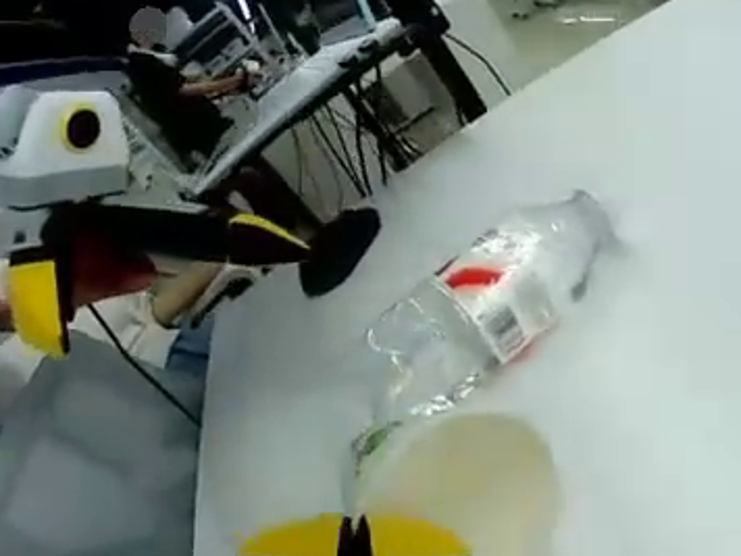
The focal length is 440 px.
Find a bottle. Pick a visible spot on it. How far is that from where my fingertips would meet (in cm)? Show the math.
Where the fingertips would meet: pixel (380, 493), depth: about 12.8 cm
Bottle: pixel (513, 286), depth: about 19.5 cm
Ahead = object depth - fingertip depth = 19.5 - 12.8 = 6.7 cm
Right of the fingertips: about 6.8 cm
Down from the fingertips: about -6.8 cm
Distance = sqrt(ahead^2 + right^2 + down^2) = sqrt(6.7^2 + 6.8^2 + (-6.8)^2) = 11.7 cm
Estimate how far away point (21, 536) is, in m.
0.232
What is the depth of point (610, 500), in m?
0.144
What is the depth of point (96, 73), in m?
3.569
